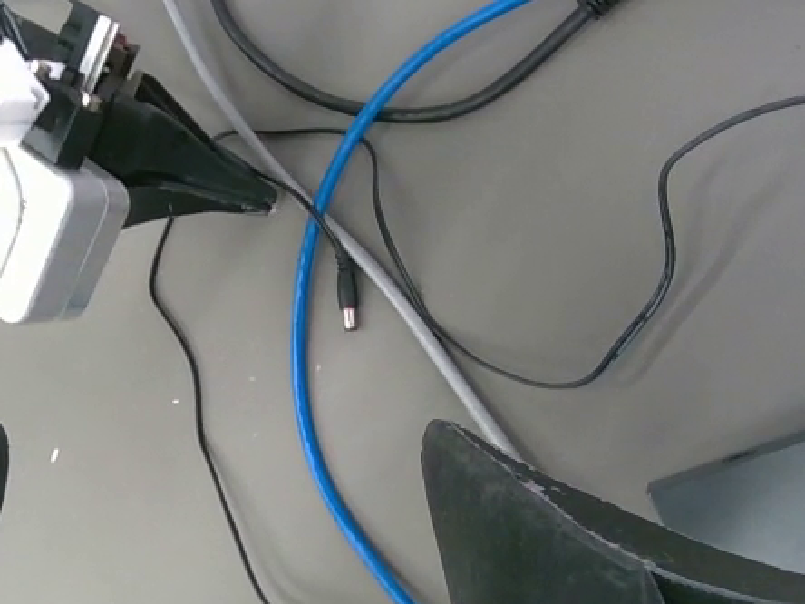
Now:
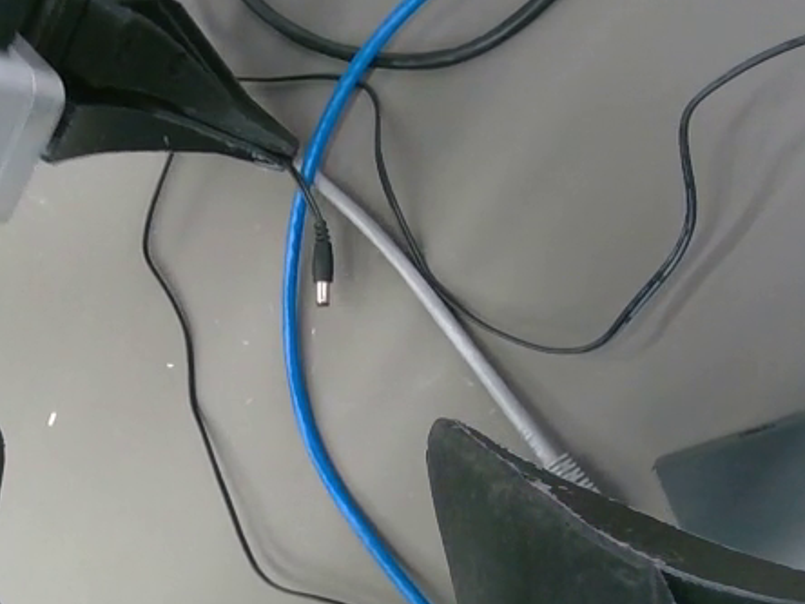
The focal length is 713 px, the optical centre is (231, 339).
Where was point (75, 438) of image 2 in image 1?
[78, 473]
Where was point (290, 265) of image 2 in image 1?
[299, 303]
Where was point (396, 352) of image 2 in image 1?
[398, 387]
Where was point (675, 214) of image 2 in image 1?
[656, 260]
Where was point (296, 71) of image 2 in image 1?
[297, 125]
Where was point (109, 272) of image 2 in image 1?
[114, 311]
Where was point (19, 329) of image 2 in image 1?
[20, 366]
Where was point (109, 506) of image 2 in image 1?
[113, 541]
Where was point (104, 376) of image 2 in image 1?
[108, 412]
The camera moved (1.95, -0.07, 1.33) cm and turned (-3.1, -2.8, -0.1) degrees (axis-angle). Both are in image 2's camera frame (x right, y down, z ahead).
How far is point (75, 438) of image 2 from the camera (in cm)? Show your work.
Same point in image 1: (78, 473)
Lens distortion: small
Corrected for the turn = (78, 473) rotated by (3.1, 2.8, 0.1) degrees = (115, 432)
Parallax in x = 115 - 75 = 40 px
Pixels from centre = 115 - 231 = -116 px
Depth = (focal length × move right - pixels from centre × move ahead) / parallax = (713 × 1.95 - (-116) × 1.33) / 40 = (1390.35 - (-154.28)) / 40 = 1544.63 / 40 = 38.6 cm
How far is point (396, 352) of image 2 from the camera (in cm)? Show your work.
Same point in image 1: (398, 387)
Lens distortion: small
Corrected for the turn = (398, 387) rotated by (3.1, 2.8, 0.1) degrees = (435, 349)
Parallax in x = 435 - 396 = 39 px
Pixels from centre = 435 - 231 = 204 px
Depth = (focal length × move right - pixels from centre × move ahead) / parallax = (713 × 1.95 - 204 × 1.33) / 39 = (1390.35 - 271.32) / 39 = 1119.03 / 39 = 28.7 cm
